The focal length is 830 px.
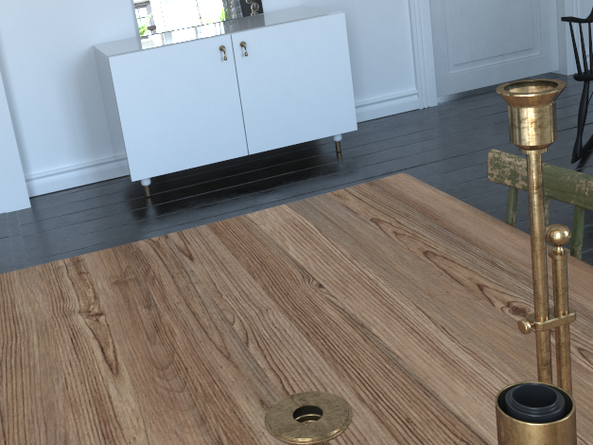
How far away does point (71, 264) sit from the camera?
1.49 m

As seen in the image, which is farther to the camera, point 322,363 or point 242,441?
point 322,363

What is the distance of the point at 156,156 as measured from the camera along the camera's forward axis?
3.98 metres

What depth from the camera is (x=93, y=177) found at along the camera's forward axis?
14.6ft

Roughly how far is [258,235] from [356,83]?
3.48 metres

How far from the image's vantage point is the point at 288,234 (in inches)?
59.3

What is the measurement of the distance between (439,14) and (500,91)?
458 centimetres

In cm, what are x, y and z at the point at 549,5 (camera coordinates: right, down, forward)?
(157, -136, 525)

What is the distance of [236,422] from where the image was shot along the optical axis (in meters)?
0.98

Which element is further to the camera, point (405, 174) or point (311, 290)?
point (405, 174)

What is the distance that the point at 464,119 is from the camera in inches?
185

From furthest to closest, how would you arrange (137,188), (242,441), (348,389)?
(137,188) → (348,389) → (242,441)

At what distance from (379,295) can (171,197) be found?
2.93 meters

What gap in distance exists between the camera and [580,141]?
3735 mm

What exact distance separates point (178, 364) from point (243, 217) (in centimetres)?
53

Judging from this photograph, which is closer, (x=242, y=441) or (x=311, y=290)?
(x=242, y=441)

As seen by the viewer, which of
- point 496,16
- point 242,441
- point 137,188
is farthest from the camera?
point 496,16

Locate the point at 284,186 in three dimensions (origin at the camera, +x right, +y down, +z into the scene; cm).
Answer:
(-6, -18, 402)

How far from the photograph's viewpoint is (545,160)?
3896 millimetres

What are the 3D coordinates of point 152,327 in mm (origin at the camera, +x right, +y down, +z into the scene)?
(-212, 154, 1231)

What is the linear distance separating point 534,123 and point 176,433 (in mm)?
573

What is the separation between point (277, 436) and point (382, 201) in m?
1.09

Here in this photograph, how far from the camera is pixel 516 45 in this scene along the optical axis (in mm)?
5253
